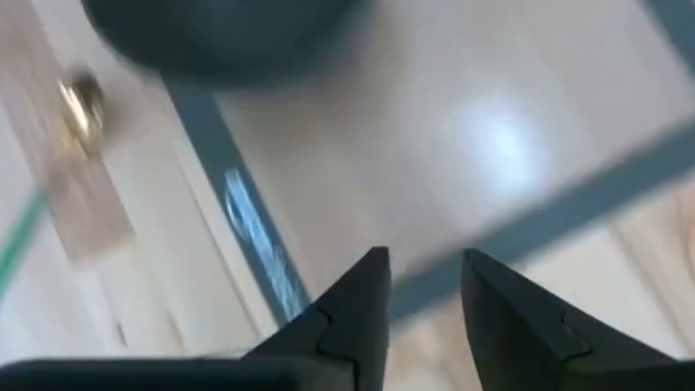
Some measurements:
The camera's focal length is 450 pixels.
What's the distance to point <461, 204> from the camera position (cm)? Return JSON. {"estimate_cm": 24.5}
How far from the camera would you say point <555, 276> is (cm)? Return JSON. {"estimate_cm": 23.1}
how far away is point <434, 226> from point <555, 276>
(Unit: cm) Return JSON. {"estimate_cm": 6.9}
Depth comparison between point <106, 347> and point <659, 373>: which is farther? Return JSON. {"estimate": "point <106, 347>"}
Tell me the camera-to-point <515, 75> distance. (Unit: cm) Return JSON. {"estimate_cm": 24.6}
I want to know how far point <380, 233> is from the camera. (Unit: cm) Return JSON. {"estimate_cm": 25.2}
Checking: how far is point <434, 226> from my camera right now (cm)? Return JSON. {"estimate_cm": 24.6}
